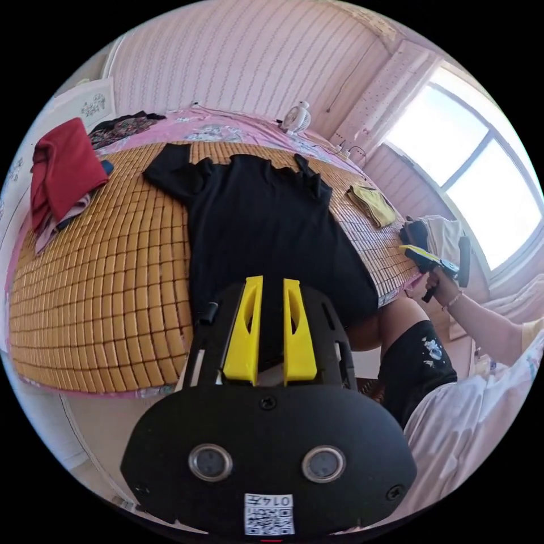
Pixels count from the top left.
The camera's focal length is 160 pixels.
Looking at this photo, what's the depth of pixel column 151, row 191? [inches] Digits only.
12.8
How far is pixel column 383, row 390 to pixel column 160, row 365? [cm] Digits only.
53.4
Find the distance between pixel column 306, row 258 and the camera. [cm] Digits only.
38.5
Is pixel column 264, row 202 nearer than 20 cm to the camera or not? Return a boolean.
False
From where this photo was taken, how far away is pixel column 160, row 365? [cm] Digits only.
19.1
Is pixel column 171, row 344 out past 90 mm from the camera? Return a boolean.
True
